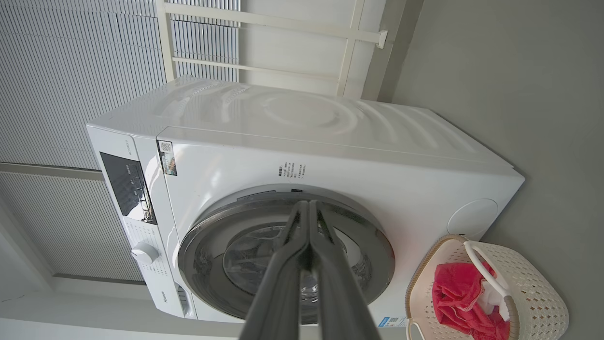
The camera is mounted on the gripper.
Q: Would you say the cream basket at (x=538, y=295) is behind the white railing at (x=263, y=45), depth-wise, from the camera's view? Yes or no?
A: No.
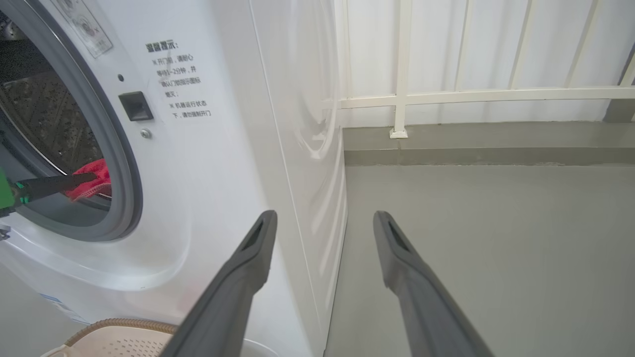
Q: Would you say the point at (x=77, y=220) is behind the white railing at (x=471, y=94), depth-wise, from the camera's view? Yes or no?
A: No.
